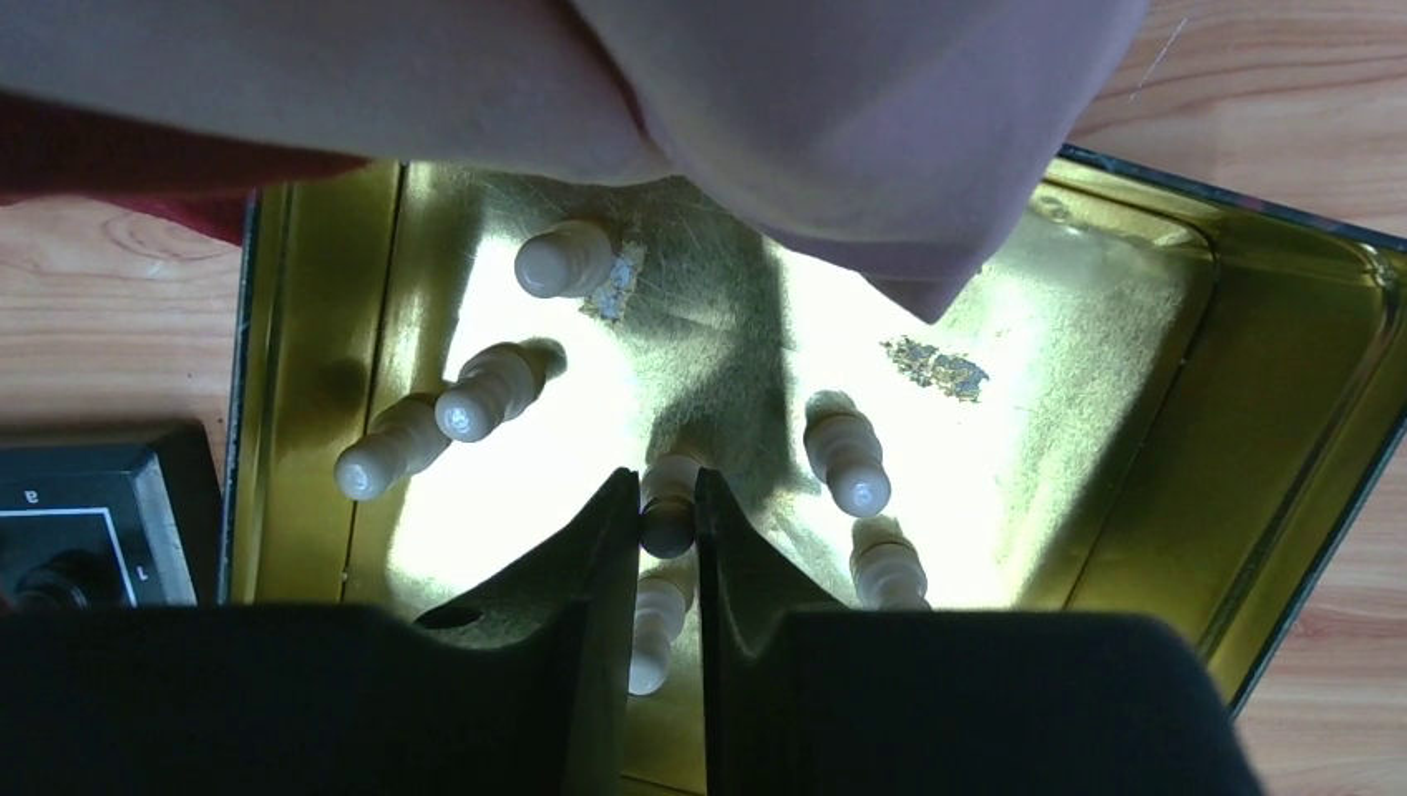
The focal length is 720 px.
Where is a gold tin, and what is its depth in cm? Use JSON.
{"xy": [1135, 413], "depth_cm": 15.7}
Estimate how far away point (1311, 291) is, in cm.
12.1
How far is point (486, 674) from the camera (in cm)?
4.4
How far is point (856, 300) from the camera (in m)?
0.151
